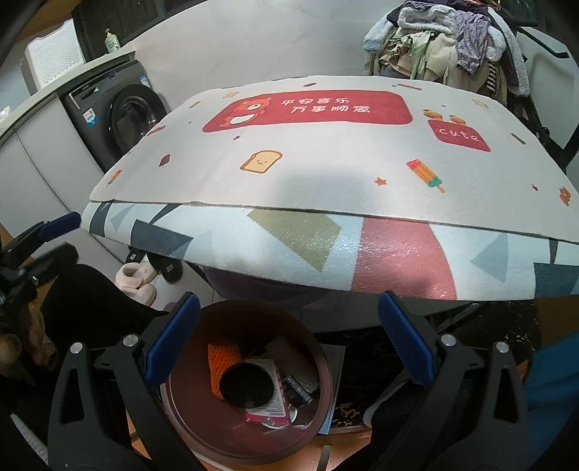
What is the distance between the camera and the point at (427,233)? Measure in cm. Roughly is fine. around 15 cm
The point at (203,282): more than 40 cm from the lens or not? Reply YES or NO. YES
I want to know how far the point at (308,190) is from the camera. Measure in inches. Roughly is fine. around 8 in
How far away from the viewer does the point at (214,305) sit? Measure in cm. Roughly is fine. around 32 cm
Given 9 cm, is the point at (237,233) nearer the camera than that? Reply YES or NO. NO
